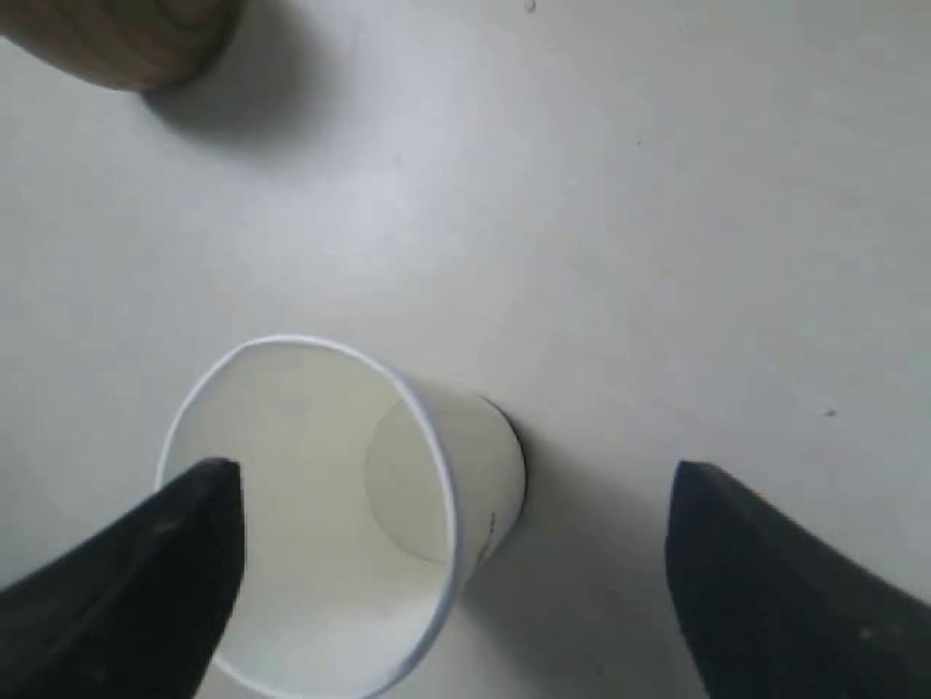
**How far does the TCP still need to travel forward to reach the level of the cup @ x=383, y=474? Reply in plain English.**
The along-axis distance from the fingertips to the cup @ x=383, y=474 works out to 9.6 cm.

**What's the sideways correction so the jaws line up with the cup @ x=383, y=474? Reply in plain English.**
Measured left/right from the fingertips, the cup @ x=383, y=474 sits 2.4 cm to the left.

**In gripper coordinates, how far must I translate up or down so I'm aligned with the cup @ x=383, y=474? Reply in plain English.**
In the gripper frame, the vertical correction needed to align with the cup @ x=383, y=474 is 5.4 cm down.

